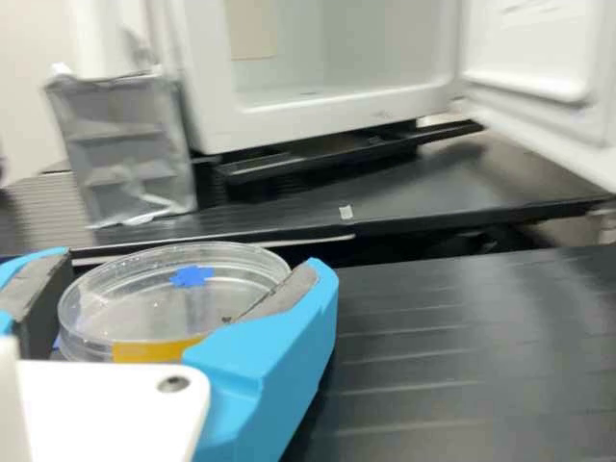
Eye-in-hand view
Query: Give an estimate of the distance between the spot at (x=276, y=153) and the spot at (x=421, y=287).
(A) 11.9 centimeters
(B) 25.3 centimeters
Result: B
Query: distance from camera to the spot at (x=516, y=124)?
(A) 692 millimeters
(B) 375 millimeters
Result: B
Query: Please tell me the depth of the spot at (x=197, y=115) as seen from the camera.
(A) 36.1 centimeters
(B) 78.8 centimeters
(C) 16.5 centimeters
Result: A
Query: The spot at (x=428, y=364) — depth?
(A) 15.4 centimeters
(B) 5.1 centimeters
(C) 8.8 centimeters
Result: A
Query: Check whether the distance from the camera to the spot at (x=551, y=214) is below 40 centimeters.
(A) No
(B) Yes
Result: B
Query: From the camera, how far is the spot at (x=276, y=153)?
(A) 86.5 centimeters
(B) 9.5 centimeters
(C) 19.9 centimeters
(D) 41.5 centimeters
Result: D
